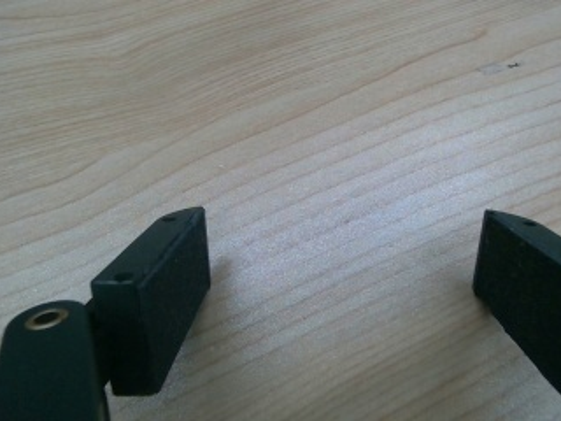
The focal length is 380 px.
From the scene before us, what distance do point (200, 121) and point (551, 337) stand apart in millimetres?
120

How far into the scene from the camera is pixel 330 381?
0.330 feet

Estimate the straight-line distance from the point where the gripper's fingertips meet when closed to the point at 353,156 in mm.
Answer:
32

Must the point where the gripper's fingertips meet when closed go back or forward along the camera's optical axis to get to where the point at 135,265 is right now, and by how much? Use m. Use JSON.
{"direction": "back", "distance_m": 0.045}

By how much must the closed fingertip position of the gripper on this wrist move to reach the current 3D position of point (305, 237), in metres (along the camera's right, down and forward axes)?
(-0.009, 0.001, 0.005)

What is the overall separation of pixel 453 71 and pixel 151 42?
12.2 cm

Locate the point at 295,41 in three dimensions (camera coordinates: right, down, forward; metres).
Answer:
(0.006, -0.070, 0.156)

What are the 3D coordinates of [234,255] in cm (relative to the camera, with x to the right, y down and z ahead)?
(-1.4, 1.4, 11.6)

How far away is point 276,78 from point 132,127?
0.183ft

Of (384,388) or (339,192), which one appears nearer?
(384,388)

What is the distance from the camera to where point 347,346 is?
10.4cm

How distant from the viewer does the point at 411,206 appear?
0.121 m

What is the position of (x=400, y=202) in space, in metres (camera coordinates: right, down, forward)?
(0.039, -0.003, 0.122)

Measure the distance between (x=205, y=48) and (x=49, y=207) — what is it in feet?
0.275

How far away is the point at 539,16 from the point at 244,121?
138 millimetres

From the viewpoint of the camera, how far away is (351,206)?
0.122m

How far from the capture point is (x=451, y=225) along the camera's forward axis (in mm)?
118

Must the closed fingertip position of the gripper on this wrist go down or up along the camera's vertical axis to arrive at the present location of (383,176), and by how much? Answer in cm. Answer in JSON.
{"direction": "up", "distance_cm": 1.9}

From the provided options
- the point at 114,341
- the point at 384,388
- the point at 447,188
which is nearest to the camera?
the point at 114,341

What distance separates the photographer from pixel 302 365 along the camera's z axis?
102 mm

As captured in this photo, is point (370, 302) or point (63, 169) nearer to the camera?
point (370, 302)

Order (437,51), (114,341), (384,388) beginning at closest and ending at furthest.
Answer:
(114,341) → (384,388) → (437,51)

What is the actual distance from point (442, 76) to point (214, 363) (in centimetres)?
13.1

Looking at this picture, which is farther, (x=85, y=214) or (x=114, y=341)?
(x=85, y=214)

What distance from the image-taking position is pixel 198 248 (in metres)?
0.088

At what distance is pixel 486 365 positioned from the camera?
3.95 inches

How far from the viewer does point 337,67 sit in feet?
0.488
